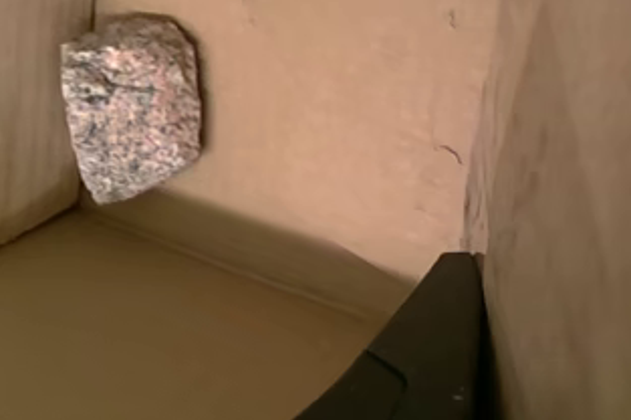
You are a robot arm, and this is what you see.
The rock is at a depth of 24 cm.
The rock is approximately 4 cm in width.
